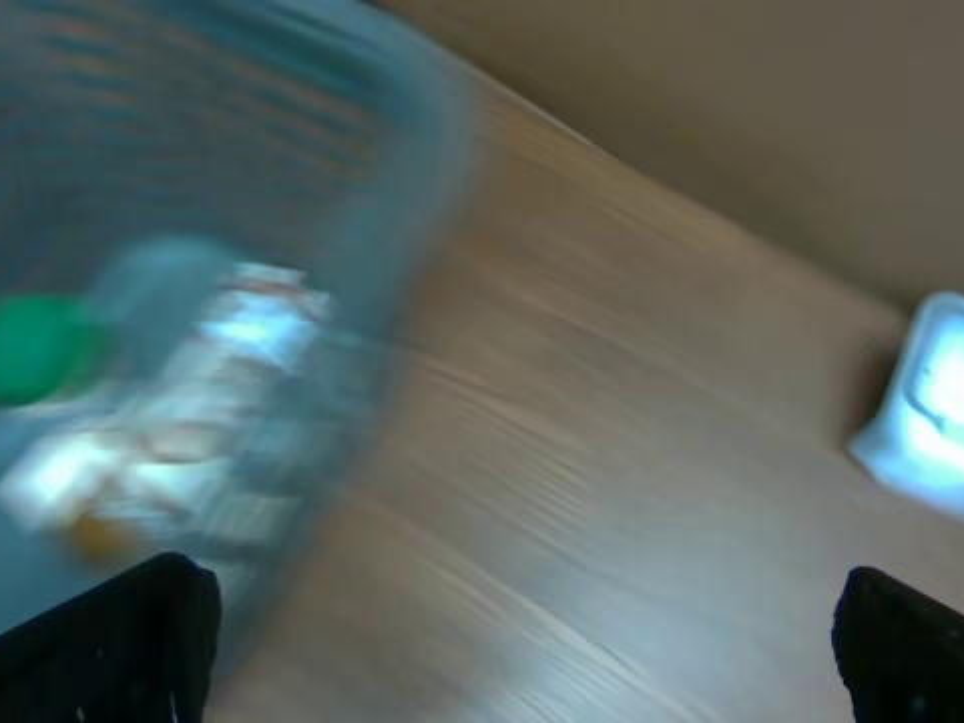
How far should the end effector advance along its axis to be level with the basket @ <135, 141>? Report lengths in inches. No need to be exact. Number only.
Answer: 14
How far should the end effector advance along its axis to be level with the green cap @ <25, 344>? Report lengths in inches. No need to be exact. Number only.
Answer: 11
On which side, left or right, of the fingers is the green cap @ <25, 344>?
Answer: left
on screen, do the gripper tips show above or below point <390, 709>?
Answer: above
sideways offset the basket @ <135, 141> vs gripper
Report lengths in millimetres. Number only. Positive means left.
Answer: 245
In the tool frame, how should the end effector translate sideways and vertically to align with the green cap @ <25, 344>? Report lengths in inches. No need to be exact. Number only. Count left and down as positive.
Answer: 11, 3
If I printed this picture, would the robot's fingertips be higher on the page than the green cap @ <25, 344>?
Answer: no
